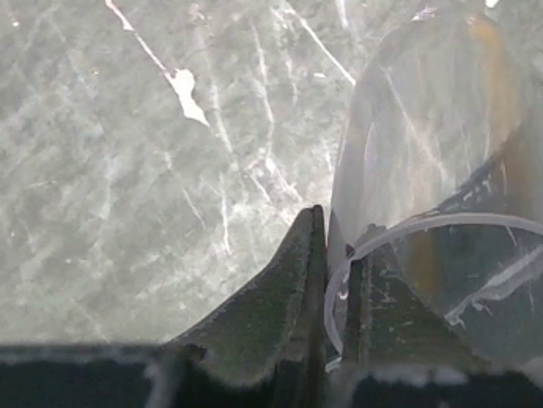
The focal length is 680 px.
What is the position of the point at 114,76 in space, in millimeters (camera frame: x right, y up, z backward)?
(-86, 72, -390)

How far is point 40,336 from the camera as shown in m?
0.468

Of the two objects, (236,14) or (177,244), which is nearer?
(236,14)

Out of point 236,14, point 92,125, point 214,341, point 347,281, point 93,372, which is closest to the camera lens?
point 93,372

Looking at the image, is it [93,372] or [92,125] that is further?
[92,125]

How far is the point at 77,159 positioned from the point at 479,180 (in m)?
0.332

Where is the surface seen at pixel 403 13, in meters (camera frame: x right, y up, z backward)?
(0.072, 0.103, -0.357)

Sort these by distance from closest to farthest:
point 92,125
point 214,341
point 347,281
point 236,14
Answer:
point 214,341 → point 347,281 → point 236,14 → point 92,125

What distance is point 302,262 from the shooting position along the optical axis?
0.365 feet

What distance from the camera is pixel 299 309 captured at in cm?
9.3

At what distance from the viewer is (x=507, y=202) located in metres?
0.114

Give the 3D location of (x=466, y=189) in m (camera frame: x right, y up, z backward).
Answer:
(0.034, 0.002, -0.116)

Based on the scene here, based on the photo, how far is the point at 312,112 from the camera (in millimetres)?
386

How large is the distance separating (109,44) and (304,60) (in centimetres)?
10.7

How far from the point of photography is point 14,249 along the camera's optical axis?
44.3cm

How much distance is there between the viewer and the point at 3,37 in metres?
0.388

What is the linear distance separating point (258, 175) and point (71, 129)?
0.109 m

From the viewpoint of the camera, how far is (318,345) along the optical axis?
0.279 ft

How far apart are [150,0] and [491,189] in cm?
29.5

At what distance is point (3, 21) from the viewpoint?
1.262 ft

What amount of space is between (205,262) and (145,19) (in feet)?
0.491

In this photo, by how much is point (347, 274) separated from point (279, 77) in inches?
11.22
